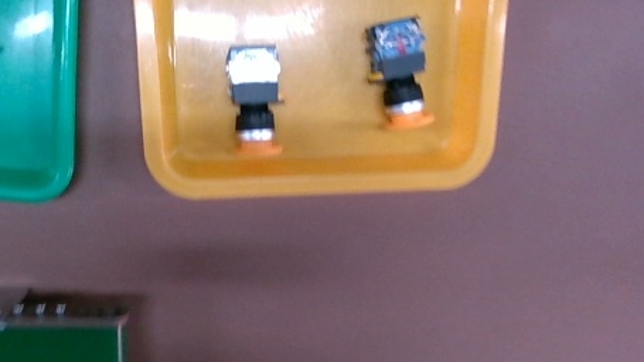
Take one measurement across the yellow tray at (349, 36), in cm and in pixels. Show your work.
Actual size ≈ 26.5 cm
Edge pixels: (138, 36), (503, 36)
Size in the image = 503 − 138 = 365 px
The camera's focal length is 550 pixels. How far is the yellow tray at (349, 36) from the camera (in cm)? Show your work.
Depth = focal length × actual size ÷ size in the image = 550 × 26.5 ÷ 365 = 39.9 cm
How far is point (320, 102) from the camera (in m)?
0.425
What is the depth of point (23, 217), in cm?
42.5
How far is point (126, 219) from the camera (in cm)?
43.4
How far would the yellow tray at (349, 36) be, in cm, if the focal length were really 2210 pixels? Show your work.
Depth = focal length × actual size ÷ size in the image = 2210 × 26.5 ÷ 365 = 160.5 cm
